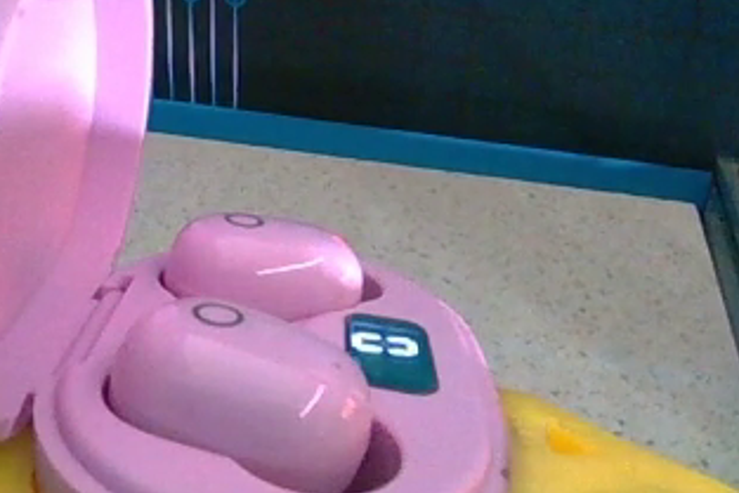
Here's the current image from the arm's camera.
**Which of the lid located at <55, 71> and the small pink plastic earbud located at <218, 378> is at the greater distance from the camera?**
lid

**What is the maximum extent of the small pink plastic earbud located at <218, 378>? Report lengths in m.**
0.020

